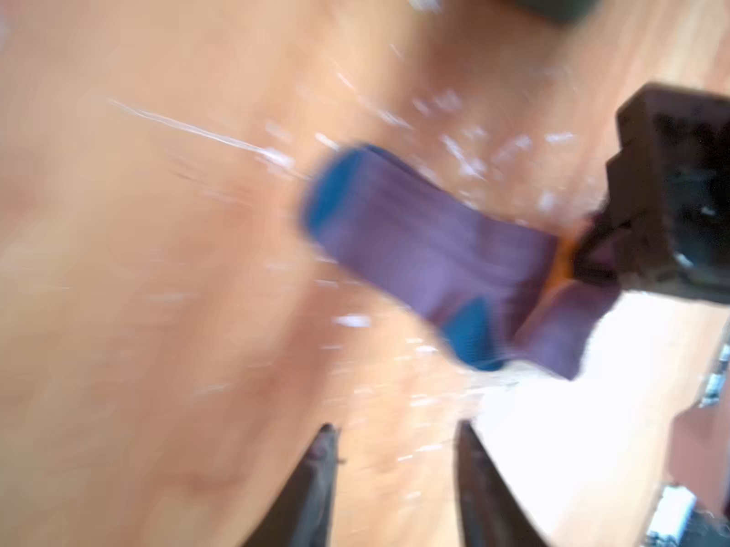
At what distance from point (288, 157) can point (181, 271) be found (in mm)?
127

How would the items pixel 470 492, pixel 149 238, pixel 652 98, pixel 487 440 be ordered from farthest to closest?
1. pixel 149 238
2. pixel 487 440
3. pixel 652 98
4. pixel 470 492

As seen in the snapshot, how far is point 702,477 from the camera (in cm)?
9.7

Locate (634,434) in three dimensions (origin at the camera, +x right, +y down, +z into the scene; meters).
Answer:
(0.179, 0.100, 0.191)

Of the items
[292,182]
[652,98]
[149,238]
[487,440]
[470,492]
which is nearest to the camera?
[470,492]

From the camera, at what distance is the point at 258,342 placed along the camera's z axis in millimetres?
252

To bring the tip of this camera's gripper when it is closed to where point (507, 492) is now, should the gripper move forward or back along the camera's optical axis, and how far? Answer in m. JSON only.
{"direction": "back", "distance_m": 0.027}

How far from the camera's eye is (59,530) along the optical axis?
0.886 feet

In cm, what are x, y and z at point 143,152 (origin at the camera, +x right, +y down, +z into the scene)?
(-19.9, -10.3, 29.3)

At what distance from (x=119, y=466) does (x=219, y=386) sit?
100mm

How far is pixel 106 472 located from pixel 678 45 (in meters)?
0.54

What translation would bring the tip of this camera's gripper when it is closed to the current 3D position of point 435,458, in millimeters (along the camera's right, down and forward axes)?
(42, 72, 119)

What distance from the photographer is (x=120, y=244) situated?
0.29 meters

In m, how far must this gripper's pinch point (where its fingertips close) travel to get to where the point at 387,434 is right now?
0.14

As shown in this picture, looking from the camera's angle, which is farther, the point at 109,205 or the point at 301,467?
the point at 109,205

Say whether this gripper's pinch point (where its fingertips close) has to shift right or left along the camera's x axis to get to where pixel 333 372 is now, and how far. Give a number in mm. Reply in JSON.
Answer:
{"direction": "left", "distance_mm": 30}

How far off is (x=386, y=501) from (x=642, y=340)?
204 millimetres

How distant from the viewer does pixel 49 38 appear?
12.97 inches

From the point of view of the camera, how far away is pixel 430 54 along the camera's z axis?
246 millimetres

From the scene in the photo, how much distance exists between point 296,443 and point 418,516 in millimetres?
98

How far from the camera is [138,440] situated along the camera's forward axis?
265mm

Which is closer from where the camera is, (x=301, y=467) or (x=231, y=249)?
(x=301, y=467)

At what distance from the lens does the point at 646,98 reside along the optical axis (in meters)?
0.10

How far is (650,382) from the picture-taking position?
192 mm

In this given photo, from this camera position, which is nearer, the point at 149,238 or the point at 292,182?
the point at 292,182

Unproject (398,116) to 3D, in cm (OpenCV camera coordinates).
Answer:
(2.8, -12.1, 24.6)

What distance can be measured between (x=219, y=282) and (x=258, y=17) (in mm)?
229
